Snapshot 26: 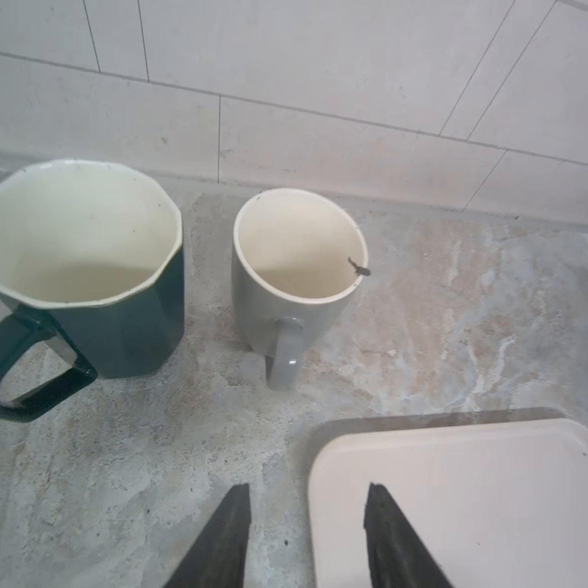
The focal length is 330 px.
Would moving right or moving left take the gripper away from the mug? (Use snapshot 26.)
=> right
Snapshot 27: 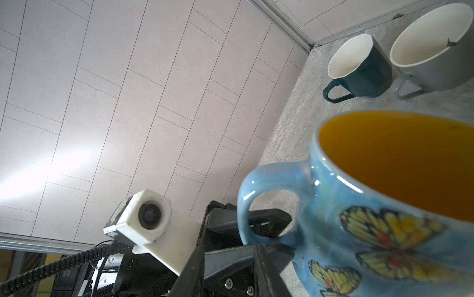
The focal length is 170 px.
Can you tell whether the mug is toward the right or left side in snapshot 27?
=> right
